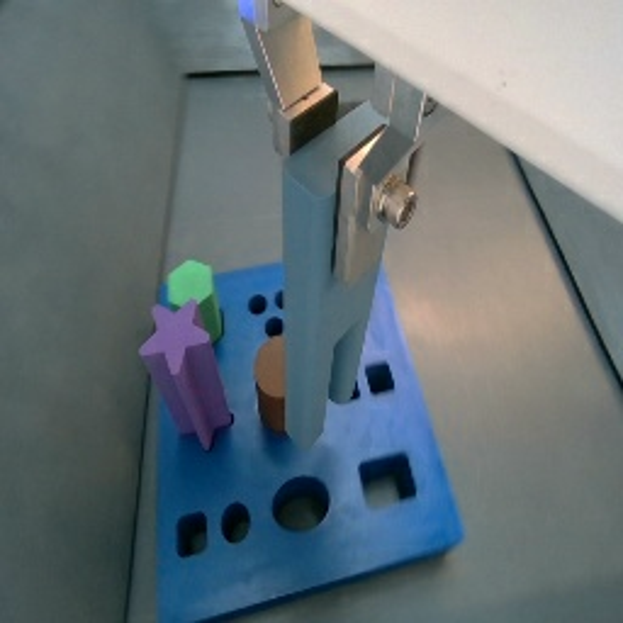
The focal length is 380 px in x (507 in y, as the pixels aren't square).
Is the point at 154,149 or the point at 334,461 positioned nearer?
the point at 334,461

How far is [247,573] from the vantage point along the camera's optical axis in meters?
0.28

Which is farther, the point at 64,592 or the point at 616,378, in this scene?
the point at 616,378

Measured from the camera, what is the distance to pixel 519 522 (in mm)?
341

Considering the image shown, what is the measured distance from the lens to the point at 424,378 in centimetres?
40.1

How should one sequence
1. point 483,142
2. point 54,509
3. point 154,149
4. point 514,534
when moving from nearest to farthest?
point 54,509
point 514,534
point 154,149
point 483,142

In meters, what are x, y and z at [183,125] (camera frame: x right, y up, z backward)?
(-0.184, 0.216, -0.578)

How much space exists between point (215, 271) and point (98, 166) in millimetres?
153

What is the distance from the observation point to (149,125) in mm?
513

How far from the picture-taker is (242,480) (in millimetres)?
304

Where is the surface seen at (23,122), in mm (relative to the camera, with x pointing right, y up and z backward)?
(-272, 139, -365)

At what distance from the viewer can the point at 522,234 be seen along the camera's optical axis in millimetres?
494

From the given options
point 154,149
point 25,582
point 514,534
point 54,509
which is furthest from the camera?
point 154,149

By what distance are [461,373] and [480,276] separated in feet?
0.36

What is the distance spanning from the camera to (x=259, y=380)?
0.938 feet

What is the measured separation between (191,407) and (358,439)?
0.14 meters

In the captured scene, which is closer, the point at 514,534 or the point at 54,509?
the point at 54,509

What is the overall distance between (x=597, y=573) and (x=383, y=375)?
21.8 cm

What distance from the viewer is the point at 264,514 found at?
0.29 m

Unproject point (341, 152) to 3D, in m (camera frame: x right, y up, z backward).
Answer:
(0.013, 0.041, -0.127)

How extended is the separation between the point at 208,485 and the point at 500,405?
0.29m

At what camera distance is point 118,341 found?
37.2 cm

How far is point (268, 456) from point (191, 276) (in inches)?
5.17
